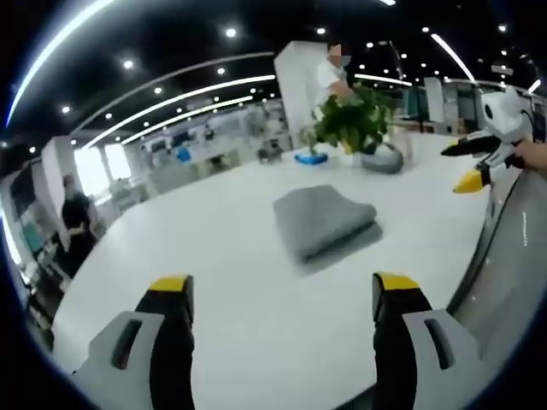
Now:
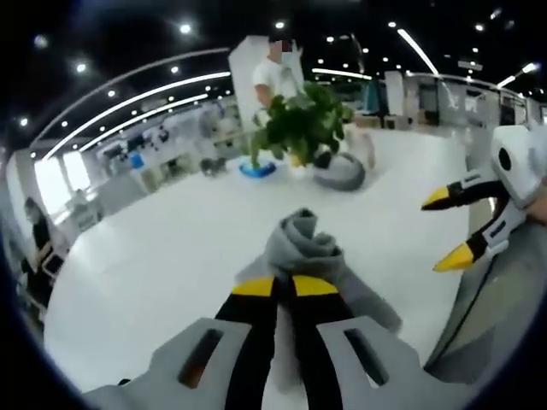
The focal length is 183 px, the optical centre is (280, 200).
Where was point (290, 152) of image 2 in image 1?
[343, 141]
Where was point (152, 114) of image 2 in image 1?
[197, 113]
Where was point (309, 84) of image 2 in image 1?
[358, 86]
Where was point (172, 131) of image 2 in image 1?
[216, 131]
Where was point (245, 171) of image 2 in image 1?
[301, 159]
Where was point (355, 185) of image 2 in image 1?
[395, 170]
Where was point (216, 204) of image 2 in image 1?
[276, 182]
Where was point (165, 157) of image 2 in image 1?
[212, 153]
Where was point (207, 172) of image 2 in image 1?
[263, 161]
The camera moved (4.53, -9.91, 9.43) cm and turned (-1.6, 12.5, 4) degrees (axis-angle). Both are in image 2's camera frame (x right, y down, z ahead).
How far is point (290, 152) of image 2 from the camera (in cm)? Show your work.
Same point in image 1: (343, 141)
Lens distortion: too large to triangulate
Depth ≈ 56.2 cm
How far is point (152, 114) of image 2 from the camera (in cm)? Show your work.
Same point in image 1: (197, 113)
Lens distortion: too large to triangulate
Depth ≈ 388.5 cm
